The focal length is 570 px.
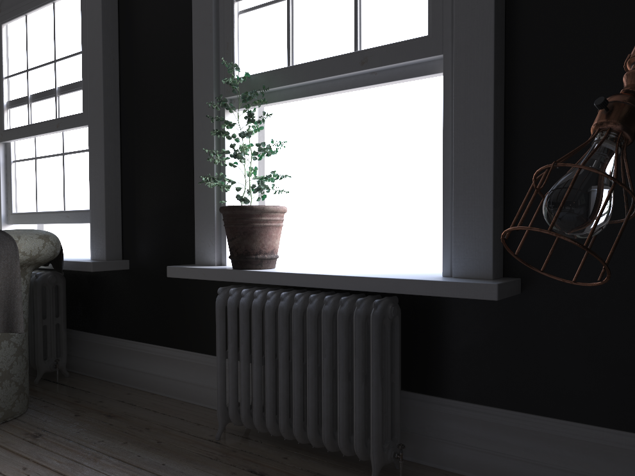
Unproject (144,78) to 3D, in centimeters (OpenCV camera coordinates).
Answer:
(-120, -110, 395)

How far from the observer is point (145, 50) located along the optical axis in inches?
155

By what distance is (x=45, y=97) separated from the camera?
4.57m

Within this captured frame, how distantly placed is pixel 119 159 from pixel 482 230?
109 inches

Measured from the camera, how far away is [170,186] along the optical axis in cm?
381

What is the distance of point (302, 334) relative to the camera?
272 cm

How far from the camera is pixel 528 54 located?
7.97 feet

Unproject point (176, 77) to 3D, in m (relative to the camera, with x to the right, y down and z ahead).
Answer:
(-0.93, -1.06, 3.76)

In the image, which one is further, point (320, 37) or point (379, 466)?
point (320, 37)

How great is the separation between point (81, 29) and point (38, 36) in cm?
62

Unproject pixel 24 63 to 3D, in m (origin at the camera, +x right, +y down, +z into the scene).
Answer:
(-2.45, -1.46, 4.75)

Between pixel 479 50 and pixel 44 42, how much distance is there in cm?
366

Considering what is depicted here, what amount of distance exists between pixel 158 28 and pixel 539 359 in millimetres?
3138

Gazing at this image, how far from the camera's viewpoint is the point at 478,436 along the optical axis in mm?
2558

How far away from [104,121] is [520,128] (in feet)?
9.39

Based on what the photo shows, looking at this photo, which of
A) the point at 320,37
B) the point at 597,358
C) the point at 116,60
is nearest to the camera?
the point at 597,358

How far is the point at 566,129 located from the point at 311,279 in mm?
1302

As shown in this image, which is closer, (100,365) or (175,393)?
(175,393)

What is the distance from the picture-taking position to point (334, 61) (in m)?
2.88

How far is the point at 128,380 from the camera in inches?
160

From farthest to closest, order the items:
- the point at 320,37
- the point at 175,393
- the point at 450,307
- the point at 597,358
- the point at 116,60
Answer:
the point at 116,60
the point at 175,393
the point at 320,37
the point at 450,307
the point at 597,358

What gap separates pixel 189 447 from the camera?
292cm
